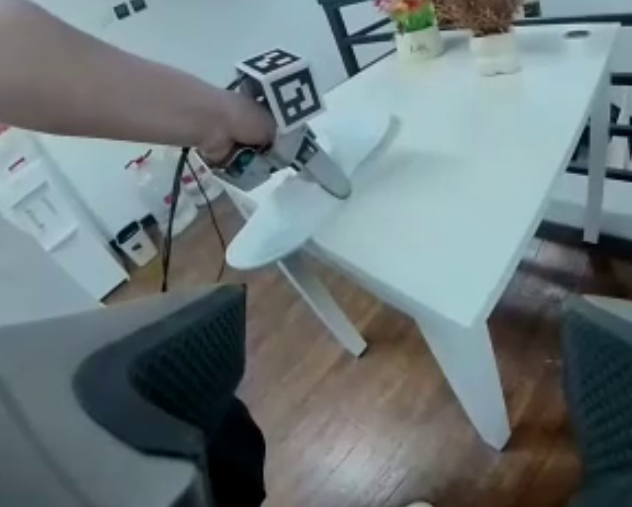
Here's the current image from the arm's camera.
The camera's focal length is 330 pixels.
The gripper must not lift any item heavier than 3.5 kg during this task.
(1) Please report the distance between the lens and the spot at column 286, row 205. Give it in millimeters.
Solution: 460mm.
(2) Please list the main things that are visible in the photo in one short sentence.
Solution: The view includes a white table, two potted plants, a hand holding a device with a black-and-white patterned cube, a smooth white curved object, and large clear bottles on the floor.
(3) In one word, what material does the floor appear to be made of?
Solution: Wood
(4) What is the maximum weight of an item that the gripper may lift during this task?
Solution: The gripper may lift an item of at most 3.5 kg.
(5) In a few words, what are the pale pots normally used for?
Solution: Holding plants or flowers
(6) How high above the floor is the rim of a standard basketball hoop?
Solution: The rim of a standard basketball hoop is about 3.05 metres (10 feet) above the floor.
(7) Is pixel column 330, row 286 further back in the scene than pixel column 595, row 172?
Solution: Yes.
